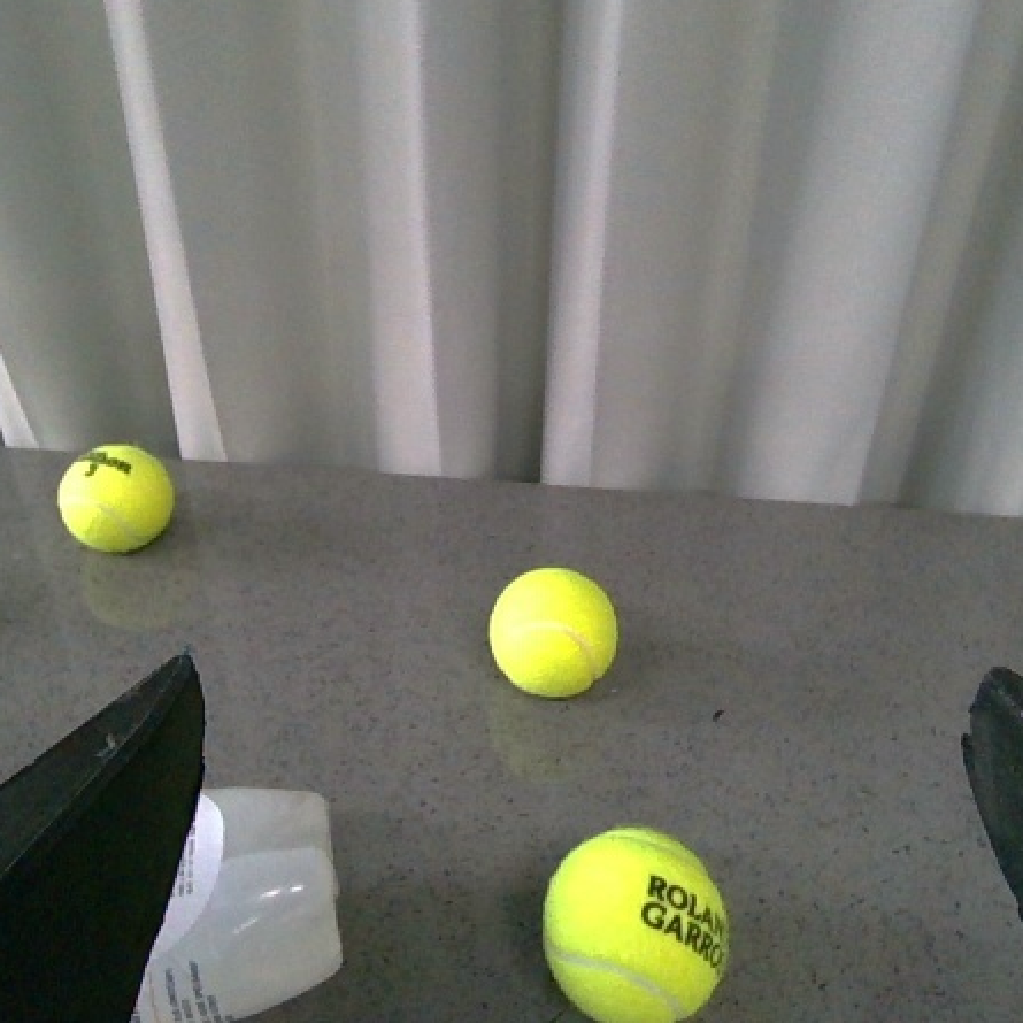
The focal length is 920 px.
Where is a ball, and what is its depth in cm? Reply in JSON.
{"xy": [635, 906], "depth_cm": 31.7}
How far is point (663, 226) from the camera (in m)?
0.595
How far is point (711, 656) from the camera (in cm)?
52.8
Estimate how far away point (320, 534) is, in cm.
63.3
